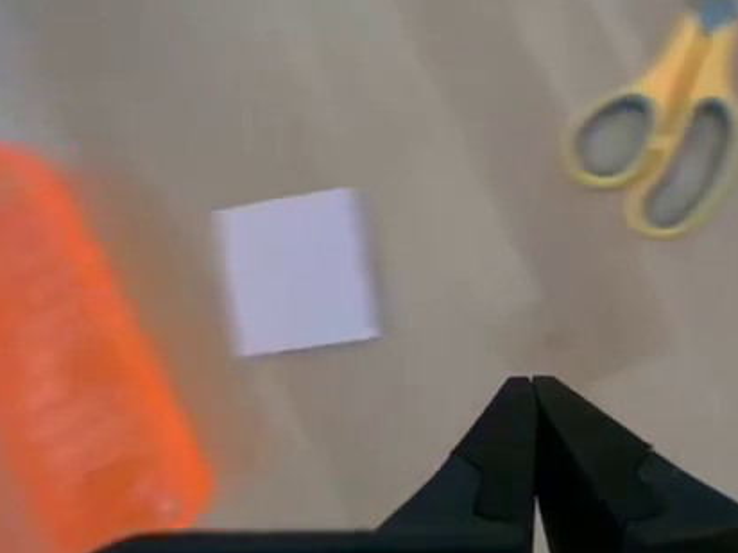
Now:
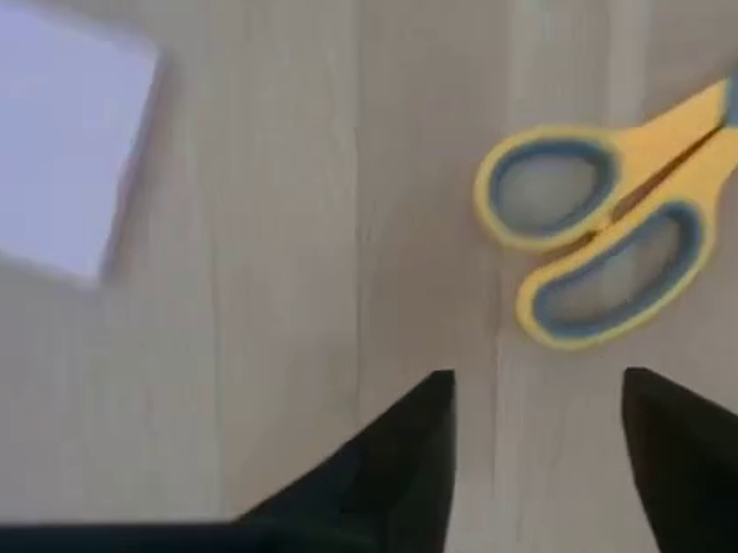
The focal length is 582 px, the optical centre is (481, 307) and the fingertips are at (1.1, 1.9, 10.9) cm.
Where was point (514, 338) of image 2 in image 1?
[642, 243]
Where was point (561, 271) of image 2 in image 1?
[649, 185]
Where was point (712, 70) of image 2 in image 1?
[678, 9]
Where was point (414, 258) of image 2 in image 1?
[551, 226]
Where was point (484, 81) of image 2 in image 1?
[538, 98]
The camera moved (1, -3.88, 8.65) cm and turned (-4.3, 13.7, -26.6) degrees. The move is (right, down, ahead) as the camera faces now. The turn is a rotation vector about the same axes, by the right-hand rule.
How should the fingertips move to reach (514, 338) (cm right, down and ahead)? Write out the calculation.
In image 1: (642, 243)
Lens distortion: small
Corrected for the turn = (642, 243) rotated by (4.3, -13.7, 26.6) degrees = (525, 249)
Disparity in y = 249 - 338 = -89 px
Pixels from centre = 249 - 307 = -58 px
Depth = (focal length × move down - pixels from centre × move ahead) / disparity = (582 × (-3.88) - (-58) × 8.65) / (-89) = (-2258.16 - (-501.7)) / (-89) = -1756.46 / (-89) = 19.7 cm
Right of the camera = (x - centre x) × depth / focal length = (514 - 481) × 19.7 / 582 = 1.1 cm
Down from the camera = (y - centre y) × depth / focal length = (338 - 307) × 19.7 / 582 = 1.0 cm
Offset = (right, down, depth) - fingertips = (1.1, 1.0, 19.7) - (1.1, 1.9, 10.9) = (0.0, -0.9, 8.8) cm
Would the fingertips close on that exact spot? no
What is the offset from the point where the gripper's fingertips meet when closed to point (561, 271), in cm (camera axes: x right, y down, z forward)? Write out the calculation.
In image 1: (649, 185)
Lens distortion: small
Corrected for the turn = (649, 185) rotated by (4.3, -13.7, 26.6) degrees = (556, 202)
Disparity in y = 202 - 271 = -69 px
Pixels from centre = 202 - 307 = -105 px
Depth = (focal length × move down - pixels from centre × move ahead) / disparity = (582 × (-3.88) - (-105) × 8.65) / (-69) = (-2258.16 - (-908.25)) / (-69) = -1349.91 / (-69) = 19.6 cm
Right of the camera = (x - centre x) × depth / focal length = (561 - 481) × 19.6 / 582 = 2.7 cm
Down from the camera = (y - centre y) × depth / focal length = (271 - 307) × 19.6 / 582 = -1.2 cm
Offset = (right, down, depth) - fingertips = (2.7, -1.2, 19.6) - (1.1, 1.9, 10.9) = (1.6, -3.1, 8.7) cm
Would the fingertips close on that exact spot? no
